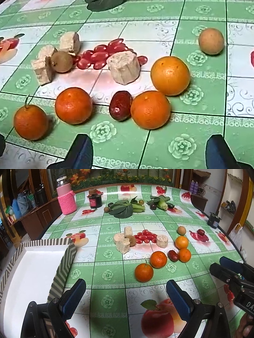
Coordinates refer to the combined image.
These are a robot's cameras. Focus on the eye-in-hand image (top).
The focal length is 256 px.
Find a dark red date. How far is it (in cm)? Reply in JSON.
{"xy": [121, 105], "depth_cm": 20.6}
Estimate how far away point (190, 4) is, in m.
0.339
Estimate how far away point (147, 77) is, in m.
0.246
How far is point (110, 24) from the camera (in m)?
0.335
